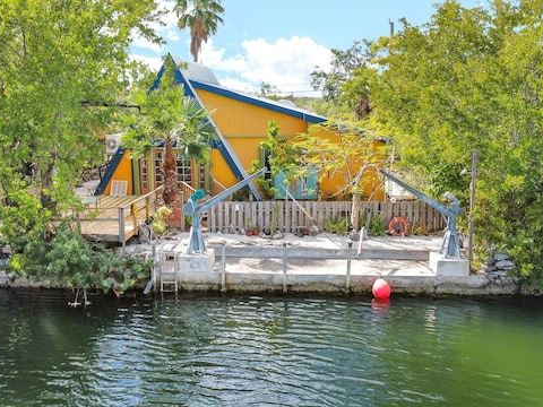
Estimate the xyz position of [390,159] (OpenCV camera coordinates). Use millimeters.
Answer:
(4121, -1504, 18619)

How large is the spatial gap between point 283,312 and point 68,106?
759 centimetres

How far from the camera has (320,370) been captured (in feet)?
32.9

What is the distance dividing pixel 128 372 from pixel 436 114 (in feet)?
35.3

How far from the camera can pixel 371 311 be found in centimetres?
1292

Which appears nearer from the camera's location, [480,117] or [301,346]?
[301,346]

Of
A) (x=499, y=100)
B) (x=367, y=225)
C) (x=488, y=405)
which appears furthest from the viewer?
(x=367, y=225)

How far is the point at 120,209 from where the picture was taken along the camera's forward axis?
14907 millimetres

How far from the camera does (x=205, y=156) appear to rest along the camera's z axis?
56.6 feet

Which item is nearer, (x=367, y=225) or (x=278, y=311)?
(x=278, y=311)

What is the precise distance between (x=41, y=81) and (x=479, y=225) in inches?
474

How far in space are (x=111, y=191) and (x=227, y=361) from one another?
42.2ft

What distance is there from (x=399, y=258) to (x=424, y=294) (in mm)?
1653

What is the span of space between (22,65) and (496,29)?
13580mm

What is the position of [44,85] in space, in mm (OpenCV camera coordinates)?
(-5829, -3038, 13700)

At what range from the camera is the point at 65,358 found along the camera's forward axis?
34.5 feet

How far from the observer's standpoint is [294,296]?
1390 centimetres

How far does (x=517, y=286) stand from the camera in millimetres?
14110

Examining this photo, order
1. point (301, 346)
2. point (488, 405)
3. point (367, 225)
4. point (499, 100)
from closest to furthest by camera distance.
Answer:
point (488, 405) → point (301, 346) → point (499, 100) → point (367, 225)

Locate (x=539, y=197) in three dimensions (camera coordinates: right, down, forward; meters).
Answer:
(6.68, -0.15, 13.51)

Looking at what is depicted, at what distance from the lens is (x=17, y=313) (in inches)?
507

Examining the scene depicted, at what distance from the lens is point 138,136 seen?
17118 mm
